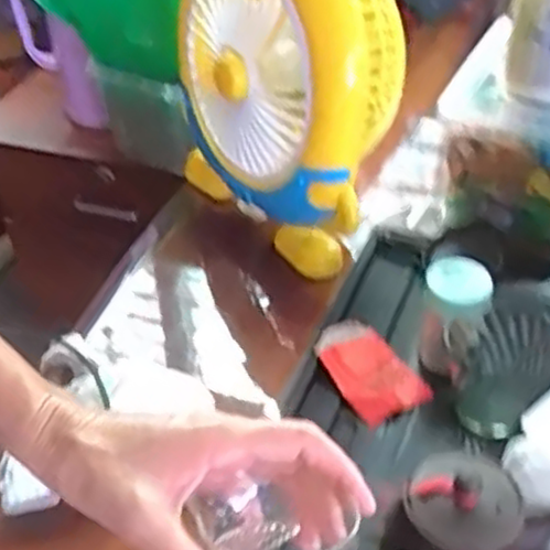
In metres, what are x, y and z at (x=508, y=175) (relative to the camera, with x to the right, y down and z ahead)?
(0.202, -0.083, 0.719)

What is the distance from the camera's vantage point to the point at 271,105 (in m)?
0.67

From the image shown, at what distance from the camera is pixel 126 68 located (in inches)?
34.22

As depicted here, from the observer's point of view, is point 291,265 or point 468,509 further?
point 291,265

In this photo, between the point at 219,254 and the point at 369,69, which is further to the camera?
the point at 219,254

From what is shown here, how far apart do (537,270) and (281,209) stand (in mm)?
238

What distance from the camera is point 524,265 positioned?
0.74 meters

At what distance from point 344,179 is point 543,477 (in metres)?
0.28

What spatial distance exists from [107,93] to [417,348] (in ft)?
1.58

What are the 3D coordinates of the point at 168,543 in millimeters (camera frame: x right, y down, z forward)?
(-43, 109, 304)

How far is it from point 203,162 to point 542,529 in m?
0.49

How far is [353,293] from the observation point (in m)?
0.75

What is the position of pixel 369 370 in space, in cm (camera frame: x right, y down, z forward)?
(7.7, 7.9, 64.1)

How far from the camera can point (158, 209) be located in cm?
99.6

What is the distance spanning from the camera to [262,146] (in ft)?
2.27

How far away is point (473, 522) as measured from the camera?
453 millimetres

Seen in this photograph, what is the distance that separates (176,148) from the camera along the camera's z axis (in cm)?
94.6

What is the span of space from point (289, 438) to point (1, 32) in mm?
1355

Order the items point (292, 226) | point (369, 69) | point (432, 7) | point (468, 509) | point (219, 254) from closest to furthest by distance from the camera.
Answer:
point (468, 509) < point (369, 69) < point (292, 226) < point (219, 254) < point (432, 7)

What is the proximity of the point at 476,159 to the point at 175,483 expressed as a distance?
498mm

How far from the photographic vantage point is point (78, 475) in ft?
1.07

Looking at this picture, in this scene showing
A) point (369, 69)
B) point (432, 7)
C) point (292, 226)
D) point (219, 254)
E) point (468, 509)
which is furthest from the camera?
point (432, 7)

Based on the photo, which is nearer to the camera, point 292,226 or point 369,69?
point 369,69
